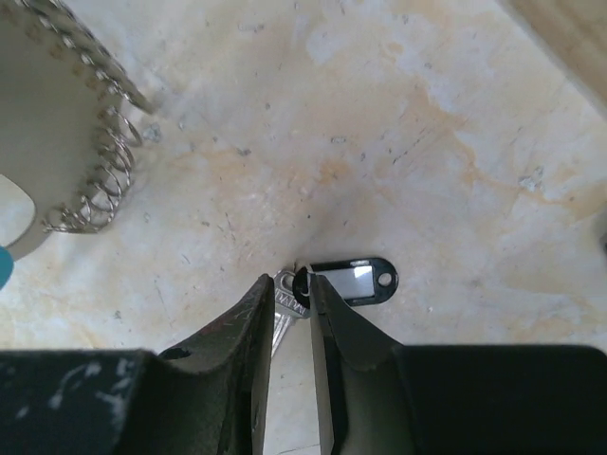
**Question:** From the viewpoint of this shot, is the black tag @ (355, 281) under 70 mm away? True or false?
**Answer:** False.

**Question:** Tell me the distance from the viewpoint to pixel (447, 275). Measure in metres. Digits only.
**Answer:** 0.169

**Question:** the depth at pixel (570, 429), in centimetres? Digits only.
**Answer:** 3.0

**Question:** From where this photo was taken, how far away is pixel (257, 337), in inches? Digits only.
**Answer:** 3.8

